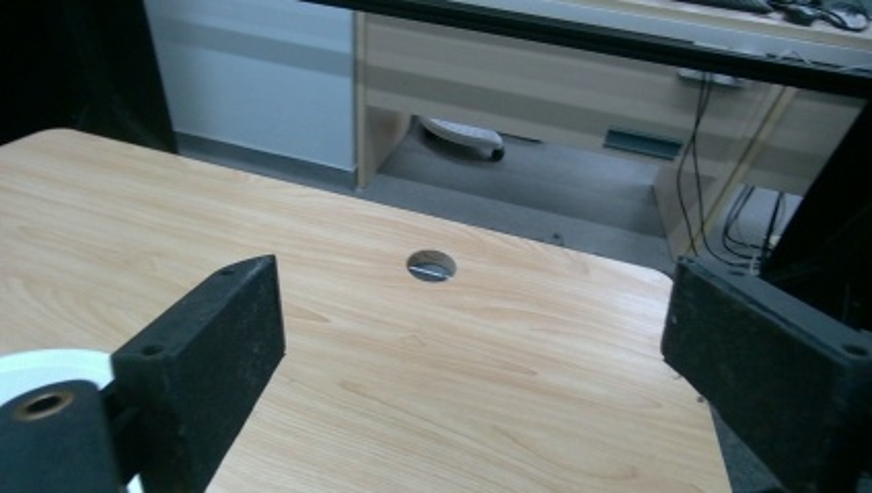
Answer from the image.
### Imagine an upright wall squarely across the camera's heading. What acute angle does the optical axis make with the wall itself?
53°

